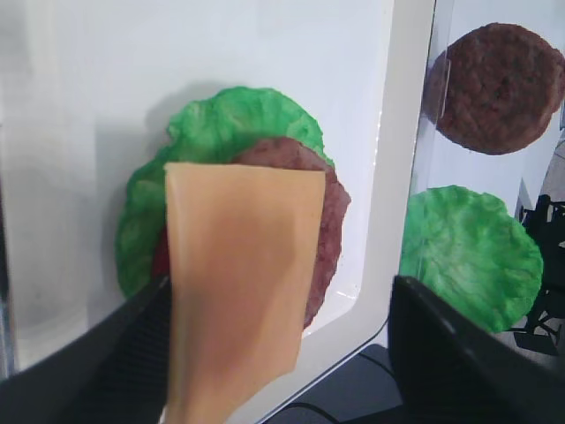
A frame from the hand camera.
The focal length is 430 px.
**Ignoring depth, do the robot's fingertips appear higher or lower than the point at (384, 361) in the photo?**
Higher.

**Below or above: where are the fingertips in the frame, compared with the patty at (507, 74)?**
Below.

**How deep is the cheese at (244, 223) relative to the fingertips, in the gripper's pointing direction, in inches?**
0.8 in.

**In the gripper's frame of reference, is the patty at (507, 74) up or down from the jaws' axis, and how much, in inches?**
1.5 in up.

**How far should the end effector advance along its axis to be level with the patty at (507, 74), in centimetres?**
19.6 cm.

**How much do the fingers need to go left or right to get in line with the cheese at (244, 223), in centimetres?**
1.3 cm left.

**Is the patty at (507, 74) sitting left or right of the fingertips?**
Right.

